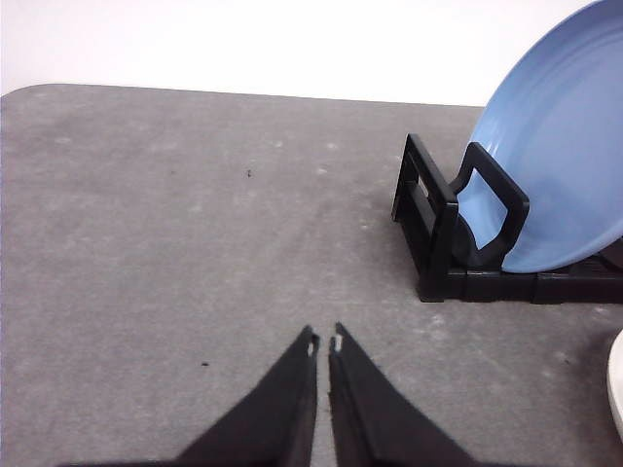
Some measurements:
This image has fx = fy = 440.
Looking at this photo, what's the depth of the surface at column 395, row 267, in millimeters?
344 mm
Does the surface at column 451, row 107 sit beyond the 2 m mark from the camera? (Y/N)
N
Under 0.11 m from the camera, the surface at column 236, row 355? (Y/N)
N
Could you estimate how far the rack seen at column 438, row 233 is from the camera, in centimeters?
28.4 cm
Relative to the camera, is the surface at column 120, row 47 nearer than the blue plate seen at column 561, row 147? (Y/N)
N
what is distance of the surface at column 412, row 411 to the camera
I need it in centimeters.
8.1 cm
